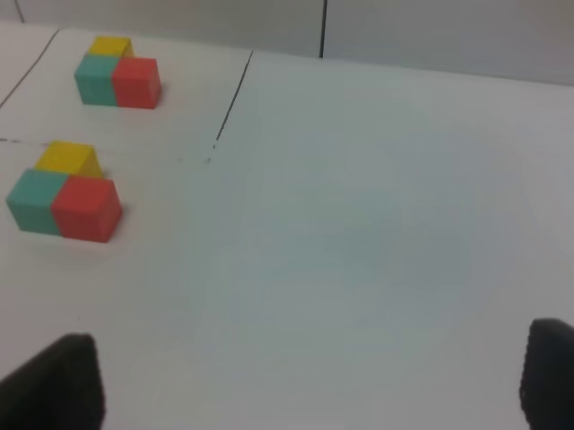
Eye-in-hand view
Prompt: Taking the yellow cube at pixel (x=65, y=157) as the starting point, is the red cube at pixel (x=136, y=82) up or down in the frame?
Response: up

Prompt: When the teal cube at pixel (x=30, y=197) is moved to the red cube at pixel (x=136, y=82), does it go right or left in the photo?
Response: right

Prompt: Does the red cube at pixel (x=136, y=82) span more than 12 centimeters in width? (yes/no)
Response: no

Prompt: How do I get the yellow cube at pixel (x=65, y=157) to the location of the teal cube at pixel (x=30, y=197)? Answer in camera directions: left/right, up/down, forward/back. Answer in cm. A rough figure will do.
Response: left: 1 centimeter; down: 4 centimeters; back: 4 centimeters

